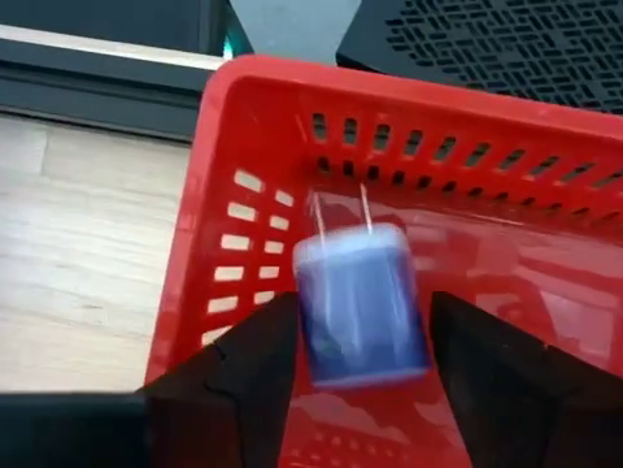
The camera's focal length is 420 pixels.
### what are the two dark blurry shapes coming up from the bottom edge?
the gripper's fingers

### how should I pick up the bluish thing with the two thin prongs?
Grip it by the sides of its body and keep clear of the prongs so they don't bend.

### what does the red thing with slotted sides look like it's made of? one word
Plastic

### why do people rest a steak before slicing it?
Resting lets the juices settle back into the meat so less runs out when you cut it.

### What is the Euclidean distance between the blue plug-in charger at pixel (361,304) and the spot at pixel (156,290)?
Just about 0.075 metres.

